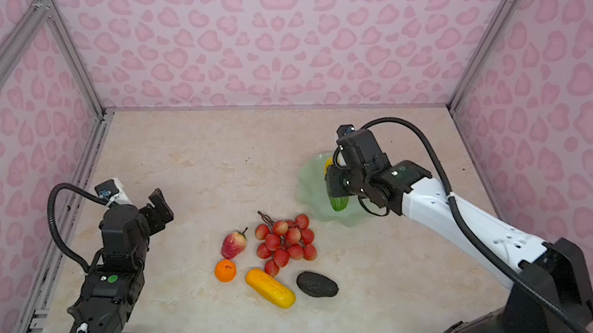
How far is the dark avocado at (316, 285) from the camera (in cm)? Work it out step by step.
True size ≈ 9.3 cm
Edge pixels: (297, 277), (336, 293)
Size in pixels = √((336 - 297)² + (293 - 277)²) = 42 px
Focal length ≈ 370 px
Distance = focal length × true size / size in pixels = 370 × 9.3 / 42 = 81.9 cm
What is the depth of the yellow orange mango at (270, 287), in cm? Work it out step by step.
True size ≈ 12.5 cm
Edge pixels: (247, 271), (294, 303)
Size in pixels = √((294 - 247)² + (303 - 271)²) = 57 px
Distance = focal length × true size / size in pixels = 370 × 12.5 / 57 = 81.1 cm
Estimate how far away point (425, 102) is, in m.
1.266
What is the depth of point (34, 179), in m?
0.946
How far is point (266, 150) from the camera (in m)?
1.131
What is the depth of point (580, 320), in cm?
44.5
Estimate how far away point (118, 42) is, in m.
1.076
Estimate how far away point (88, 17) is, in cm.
101.2
